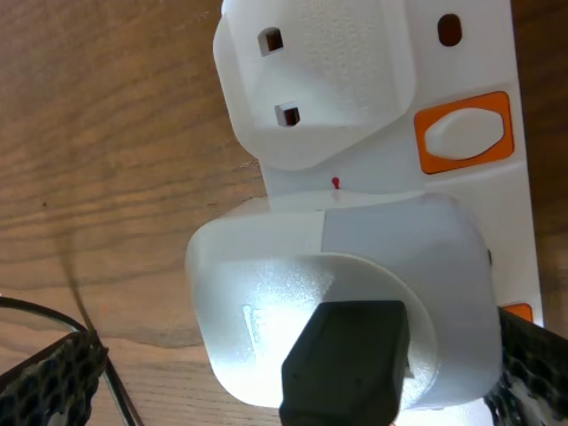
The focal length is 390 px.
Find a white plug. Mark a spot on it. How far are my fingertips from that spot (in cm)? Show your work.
Where the fingertips would meet: pixel (268, 352), depth ≈ 9.5 cm
White plug: pixel (314, 55), depth ≈ 9.1 cm
Forward = object depth - fingertip depth = 9.1 - 9.5 = -0.4 cm
Right of the fingertips ≈ 1.1 cm
Down from the fingertips ≈ -7.2 cm
Total distance = √(forward² + right² + down²) = √((-0.4)² + 1.1² + (-7.2)²) = 7.3 cm
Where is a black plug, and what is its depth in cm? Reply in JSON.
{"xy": [342, 368], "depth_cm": 5.3}
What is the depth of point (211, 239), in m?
0.088
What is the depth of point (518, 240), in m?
0.094
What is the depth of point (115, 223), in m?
0.173
